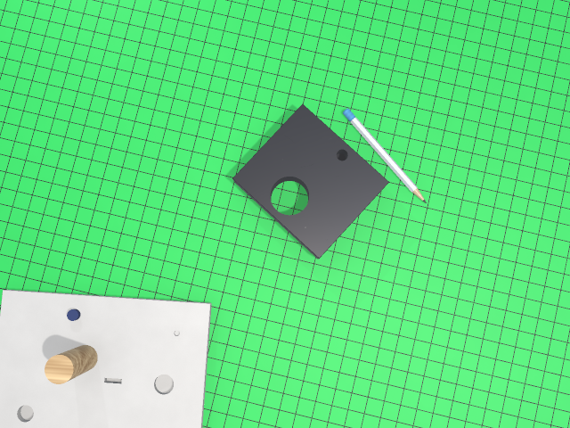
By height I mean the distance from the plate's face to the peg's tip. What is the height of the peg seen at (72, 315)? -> 0.6 cm
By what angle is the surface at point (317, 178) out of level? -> 0 degrees
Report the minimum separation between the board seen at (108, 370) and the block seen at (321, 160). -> 10.5 cm
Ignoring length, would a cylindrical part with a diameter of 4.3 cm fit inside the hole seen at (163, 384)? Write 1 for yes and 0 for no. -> 0
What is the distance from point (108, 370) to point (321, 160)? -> 29.4 cm
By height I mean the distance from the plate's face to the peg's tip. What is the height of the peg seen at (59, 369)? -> 6.7 cm
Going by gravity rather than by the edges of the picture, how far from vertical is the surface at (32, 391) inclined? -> 90 degrees
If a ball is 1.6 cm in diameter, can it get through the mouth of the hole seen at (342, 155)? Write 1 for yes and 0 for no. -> 0
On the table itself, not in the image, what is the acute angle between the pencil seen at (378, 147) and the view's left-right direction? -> 50 degrees
